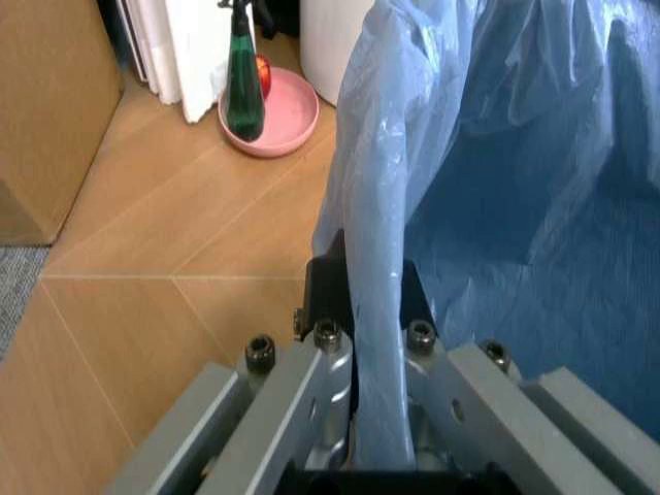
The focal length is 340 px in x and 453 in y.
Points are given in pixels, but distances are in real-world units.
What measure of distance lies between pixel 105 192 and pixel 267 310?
346 mm

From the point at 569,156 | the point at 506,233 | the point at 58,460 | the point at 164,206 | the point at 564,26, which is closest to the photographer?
the point at 564,26

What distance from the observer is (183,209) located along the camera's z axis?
0.60 metres

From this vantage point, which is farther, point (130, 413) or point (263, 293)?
point (263, 293)

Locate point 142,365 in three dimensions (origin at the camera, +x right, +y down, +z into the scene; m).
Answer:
(-0.260, 0.123, 0.469)

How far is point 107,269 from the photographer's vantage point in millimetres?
530

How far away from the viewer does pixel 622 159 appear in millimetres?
176

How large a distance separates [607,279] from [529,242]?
46 mm

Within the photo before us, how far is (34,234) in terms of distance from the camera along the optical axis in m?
0.52

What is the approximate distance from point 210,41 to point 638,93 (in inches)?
26.22

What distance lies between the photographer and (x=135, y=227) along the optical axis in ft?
1.87

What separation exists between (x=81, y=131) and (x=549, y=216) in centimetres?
70.4

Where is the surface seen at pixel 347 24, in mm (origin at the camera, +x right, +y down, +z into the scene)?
(37, -327, 650)

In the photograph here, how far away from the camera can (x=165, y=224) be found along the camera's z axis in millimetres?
579

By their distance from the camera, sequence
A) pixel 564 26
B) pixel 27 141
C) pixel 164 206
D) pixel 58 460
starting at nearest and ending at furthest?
pixel 564 26 < pixel 58 460 < pixel 27 141 < pixel 164 206

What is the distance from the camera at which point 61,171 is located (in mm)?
546

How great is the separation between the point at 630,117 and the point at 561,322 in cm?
9.7

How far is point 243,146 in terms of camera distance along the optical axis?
2.154 ft

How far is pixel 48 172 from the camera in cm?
52.0

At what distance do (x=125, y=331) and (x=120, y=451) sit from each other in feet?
0.41

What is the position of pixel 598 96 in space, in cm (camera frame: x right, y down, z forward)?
(13.5, -5.7, 16.7)

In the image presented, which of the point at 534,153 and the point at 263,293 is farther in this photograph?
the point at 263,293

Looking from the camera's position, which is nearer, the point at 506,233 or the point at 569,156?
the point at 569,156
